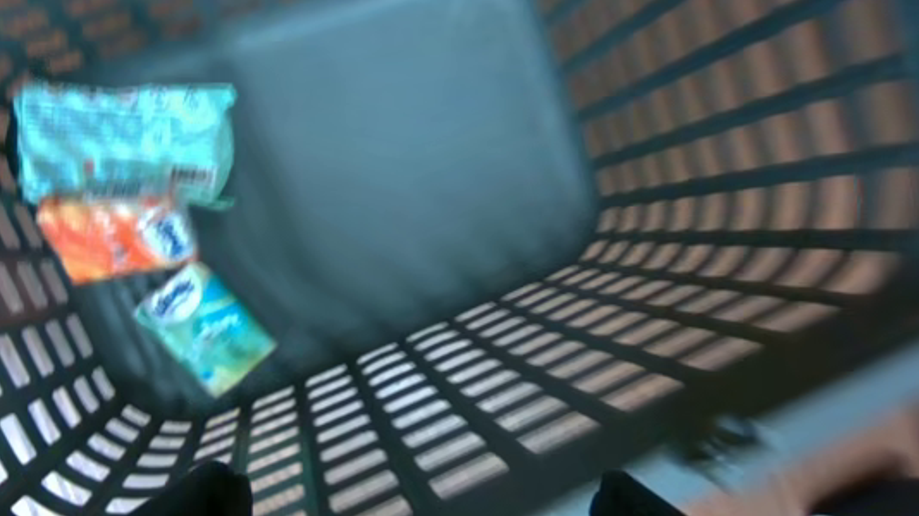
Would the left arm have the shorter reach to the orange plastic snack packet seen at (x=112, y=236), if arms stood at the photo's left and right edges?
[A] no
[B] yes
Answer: B
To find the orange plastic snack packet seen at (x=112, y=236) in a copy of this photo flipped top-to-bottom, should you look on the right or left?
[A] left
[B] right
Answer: A
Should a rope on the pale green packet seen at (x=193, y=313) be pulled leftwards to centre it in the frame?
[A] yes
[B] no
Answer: B
